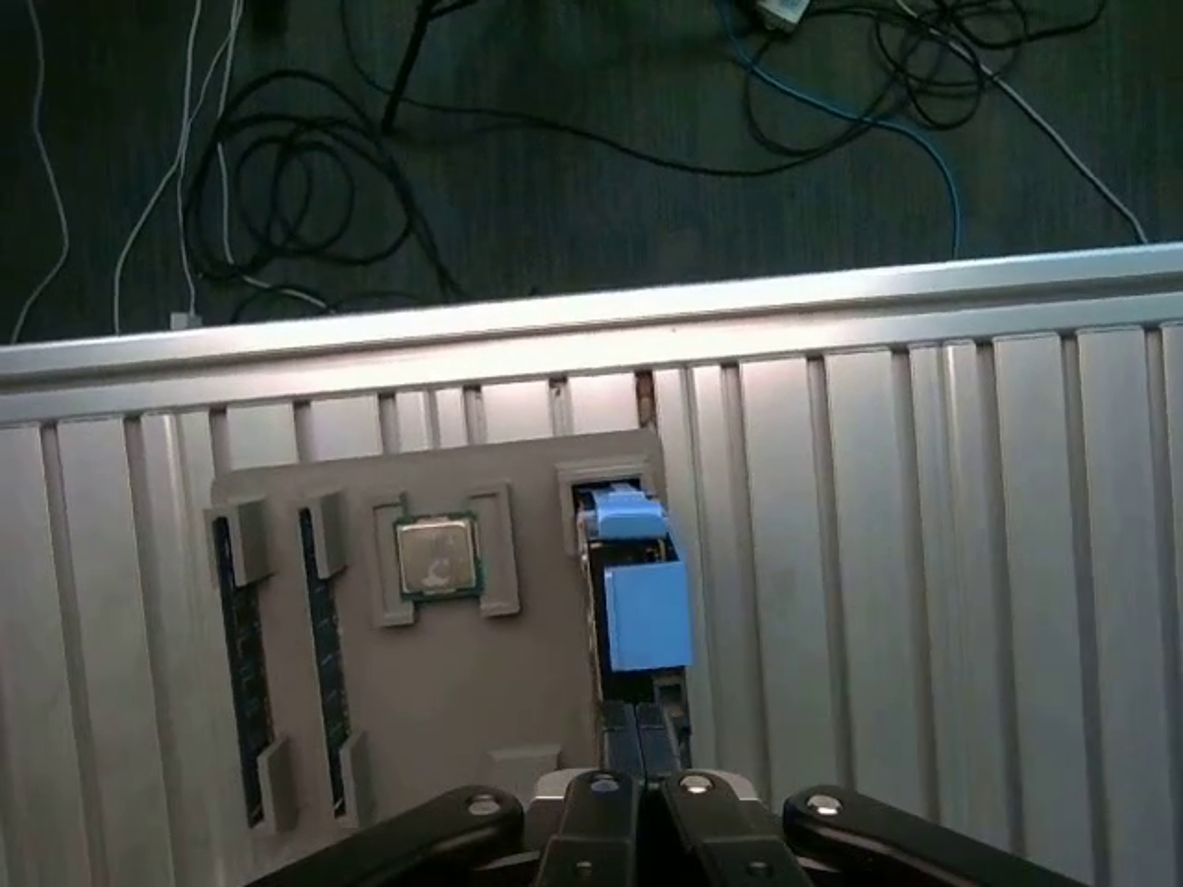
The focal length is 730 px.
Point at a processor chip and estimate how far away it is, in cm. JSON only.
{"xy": [437, 549], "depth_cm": 32.0}
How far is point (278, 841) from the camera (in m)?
0.338
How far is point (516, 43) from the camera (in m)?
1.151
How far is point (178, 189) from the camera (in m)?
1.171
